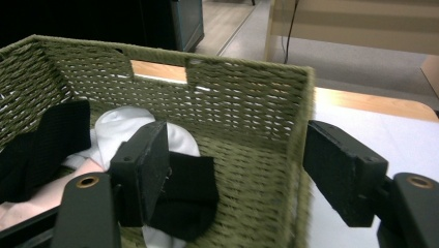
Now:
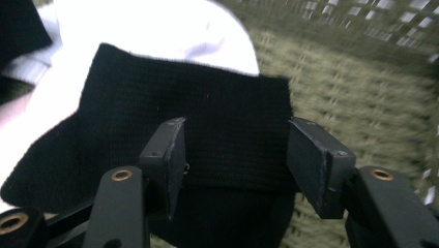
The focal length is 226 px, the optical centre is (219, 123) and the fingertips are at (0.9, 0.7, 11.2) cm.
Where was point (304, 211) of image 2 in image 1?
[224, 223]
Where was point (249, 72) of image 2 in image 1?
[194, 155]
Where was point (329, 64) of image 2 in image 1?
[237, 150]
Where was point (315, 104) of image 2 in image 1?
[231, 170]
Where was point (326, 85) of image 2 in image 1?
[236, 160]
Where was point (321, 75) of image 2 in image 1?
[233, 156]
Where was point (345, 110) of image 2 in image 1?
[246, 171]
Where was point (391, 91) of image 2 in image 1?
[268, 161]
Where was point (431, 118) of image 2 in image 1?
[286, 171]
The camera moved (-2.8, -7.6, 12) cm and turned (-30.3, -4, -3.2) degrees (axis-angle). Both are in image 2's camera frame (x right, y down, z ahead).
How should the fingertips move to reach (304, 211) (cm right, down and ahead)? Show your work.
Match in image 1: (224, 223)
Lens distortion: small
With the camera's turn undone = (224, 223) rotated by (30.3, 4, 3.2) degrees = (237, 98)
Parallax in y = 98 - 211 = -113 px
Pixels from centre = 98 - 123 = -25 px
Depth = (focal length × move down - pixels from centre × move ahead) / parallax = (226 × (-7.6) - (-25) × 12) / (-113) = (-1717.6 - (-300)) / (-113) = -1417.6 / (-113) = 12.5 cm
Right of the camera = (x - centre x) × depth / focal length = (304 - 219) × 12.5 / 226 = 4.7 cm
Down from the camera = (y - centre y) × depth / focal length = (211 - 123) × 12.5 / 226 = 4.9 cm
Offset = (right, down, depth) - fingertips = (4.7, 4.9, 12.5) - (0.9, 0.7, 11.2) = (3.8, 4.2, 1.3) cm
Would closing now pinch that exact spot? no
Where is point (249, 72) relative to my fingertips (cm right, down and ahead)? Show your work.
Match in image 1: (194, 155)
Lens distortion: small
With the camera's turn undone = (194, 155) rotated by (30.3, 4, 3.2) degrees = (211, 30)
Parallax in y = 30 - 72 = -42 px
Pixels from centre = 30 - 123 = -93 px
Depth = (focal length × move down - pixels from centre × move ahead) / parallax = (226 × (-7.6) - (-93) × 12) / (-42) = (-1717.6 - (-1116)) / (-42) = -601.6 / (-42) = 14.3 cm
Right of the camera = (x - centre x) × depth / focal length = (249 - 219) × 14.3 / 226 = 1.9 cm
Down from the camera = (y - centre y) × depth / focal length = (72 - 123) × 14.3 / 226 = -3.2 cm
Offset = (right, down, depth) - fingertips = (1.9, -3.2, 14.3) - (0.9, 0.7, 11.2) = (1.0, -3.9, 3.1) cm
Would closing now pinch that exact spot? no
